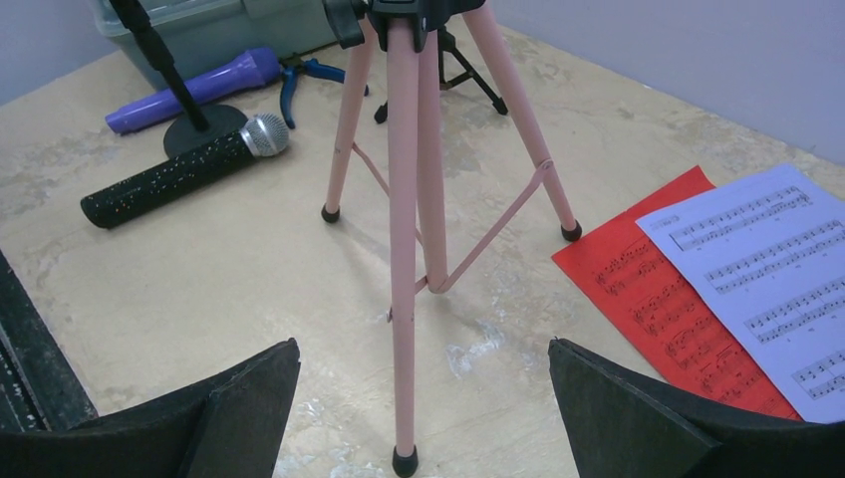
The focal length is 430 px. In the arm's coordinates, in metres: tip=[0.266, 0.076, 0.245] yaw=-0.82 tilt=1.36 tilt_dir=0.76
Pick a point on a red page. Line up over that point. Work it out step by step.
Red page: at (614, 263)
Spot straight below the gripper: (443, 466)
Gap right in the picture ≈ 0.175 m
Gap up in the picture ≈ 0.176 m
Picture right, in the arm's axes = (cos(yaw), sin(yaw)) = (cos(-0.82), sin(-0.82)) = (0.682, -0.731)
Picture up, in the arm's axes = (-sin(yaw), cos(yaw)) = (0.731, 0.682)
Move = gap right × picture right + gap up × picture up = 0.175 × (0.682, -0.731) + 0.176 × (0.731, 0.682) = (0.248, -0.008) m
Target = tip + move = (0.266, 0.076) + (0.248, -0.008) = (0.514, 0.068) m
Length of the move = √(0.248² + (-0.008)²) = 0.248 m
Lined up before the move (within 0.02 m)? 0.248 ≥ 0.02, so no
